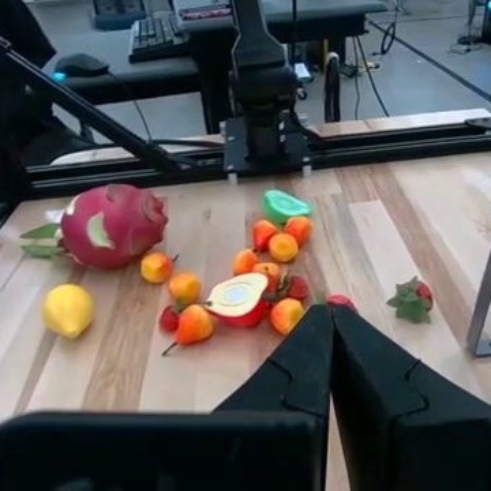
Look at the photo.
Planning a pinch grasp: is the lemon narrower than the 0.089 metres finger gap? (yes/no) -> Yes.
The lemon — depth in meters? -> Approx. 0.392 metres.
